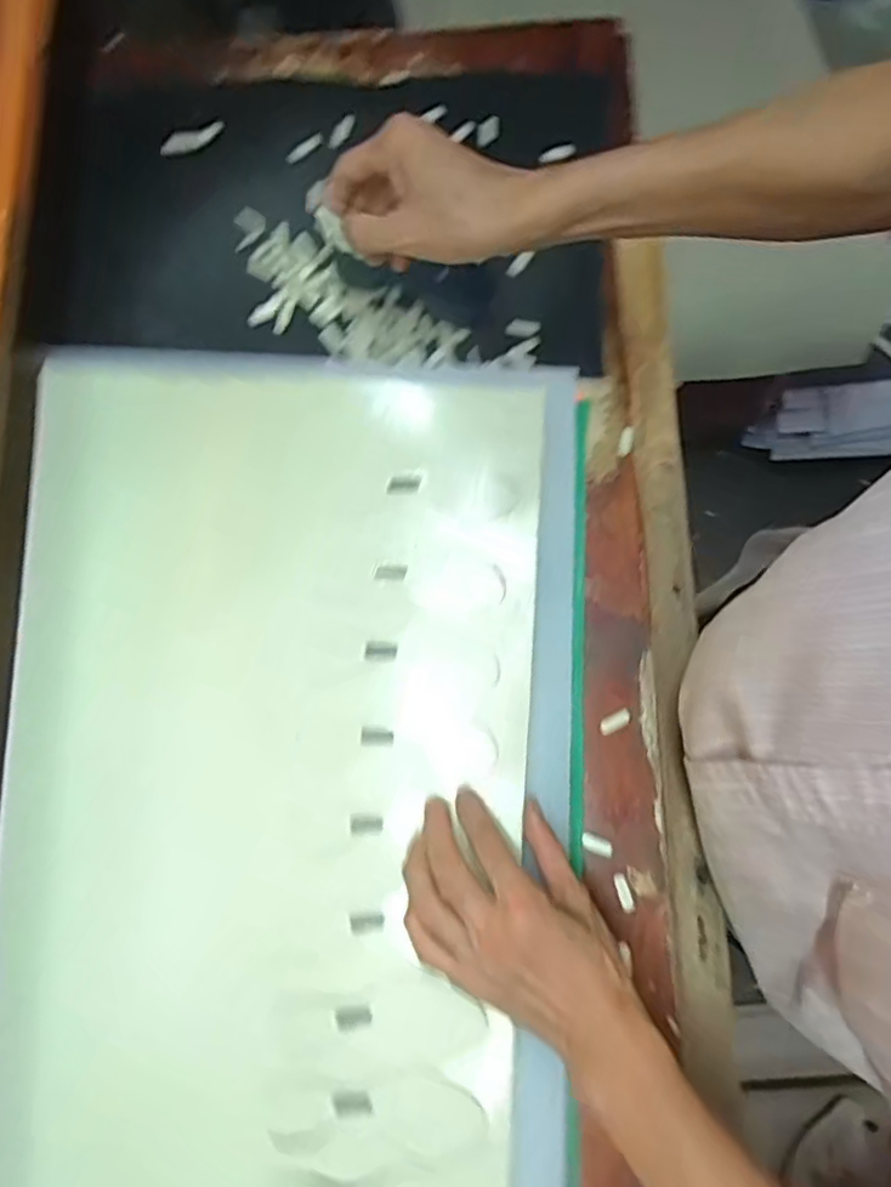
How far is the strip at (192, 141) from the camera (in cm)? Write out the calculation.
Edge pixels: (160, 148), (221, 132)
True span: about 5.6 cm
Span in pixels = sqrt((221 - 160)^2 + (148 - 132)^2) = 63 px
Focal length: about 700 px
Depth = focal length * true span / span in pixels = 700 * 5.6 / 63 = 62.2 cm
